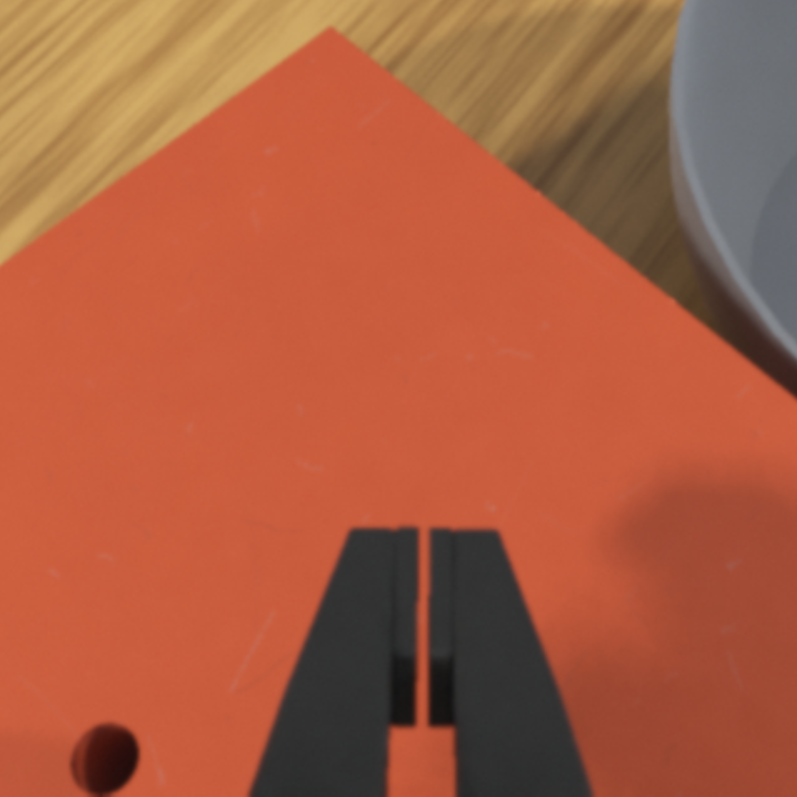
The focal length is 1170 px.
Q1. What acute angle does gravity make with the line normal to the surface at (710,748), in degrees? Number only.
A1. 0

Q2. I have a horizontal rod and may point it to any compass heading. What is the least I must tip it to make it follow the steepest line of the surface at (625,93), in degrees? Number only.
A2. 0

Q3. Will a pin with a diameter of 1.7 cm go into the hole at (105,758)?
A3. No.

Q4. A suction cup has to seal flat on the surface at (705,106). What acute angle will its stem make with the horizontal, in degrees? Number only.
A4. 18

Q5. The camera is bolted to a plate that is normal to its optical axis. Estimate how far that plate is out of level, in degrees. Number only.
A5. 26

